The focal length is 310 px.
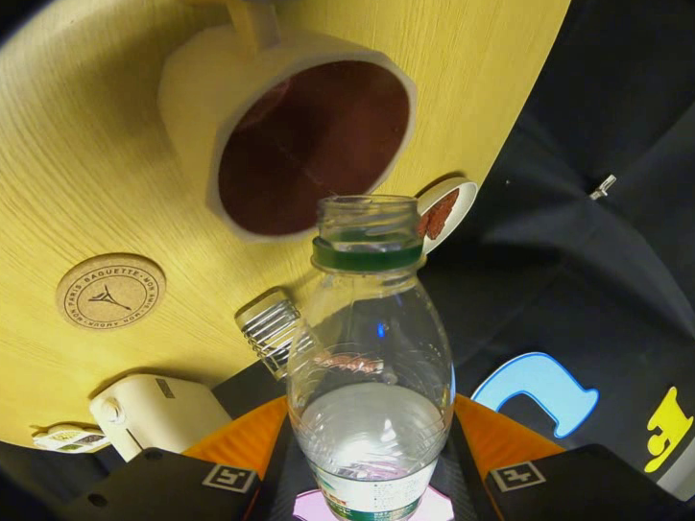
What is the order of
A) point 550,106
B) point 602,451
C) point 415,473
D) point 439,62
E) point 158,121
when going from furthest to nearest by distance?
1. point 550,106
2. point 439,62
3. point 158,121
4. point 415,473
5. point 602,451

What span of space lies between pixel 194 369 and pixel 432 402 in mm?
459

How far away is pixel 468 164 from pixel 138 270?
51.8 cm

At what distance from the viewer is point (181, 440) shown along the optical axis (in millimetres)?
230

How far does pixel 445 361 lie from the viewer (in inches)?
3.78

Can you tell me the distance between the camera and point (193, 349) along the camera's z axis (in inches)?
15.09

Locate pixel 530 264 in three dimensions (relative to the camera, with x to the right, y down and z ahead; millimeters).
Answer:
(444, 9, 676)

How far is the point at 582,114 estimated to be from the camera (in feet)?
1.95

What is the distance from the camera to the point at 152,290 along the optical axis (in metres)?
0.24

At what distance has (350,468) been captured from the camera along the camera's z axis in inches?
3.52

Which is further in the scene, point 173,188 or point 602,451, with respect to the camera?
point 173,188

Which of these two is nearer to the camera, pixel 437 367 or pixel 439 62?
pixel 437 367

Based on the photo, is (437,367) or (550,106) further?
(550,106)

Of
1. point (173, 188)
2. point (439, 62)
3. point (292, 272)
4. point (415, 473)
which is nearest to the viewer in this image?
point (415, 473)

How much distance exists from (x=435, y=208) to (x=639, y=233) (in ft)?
2.37

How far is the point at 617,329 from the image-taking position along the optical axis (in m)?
0.56

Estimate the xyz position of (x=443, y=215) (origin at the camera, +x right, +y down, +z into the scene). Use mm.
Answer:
(163, -90, 518)

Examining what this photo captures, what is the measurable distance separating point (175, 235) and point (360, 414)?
0.20 m

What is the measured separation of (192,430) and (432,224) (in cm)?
49.2

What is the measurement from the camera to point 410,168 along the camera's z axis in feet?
1.27

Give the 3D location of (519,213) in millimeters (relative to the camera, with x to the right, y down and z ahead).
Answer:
(462, -149, 750)

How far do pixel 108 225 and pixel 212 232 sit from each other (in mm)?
98

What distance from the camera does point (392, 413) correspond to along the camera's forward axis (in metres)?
0.09
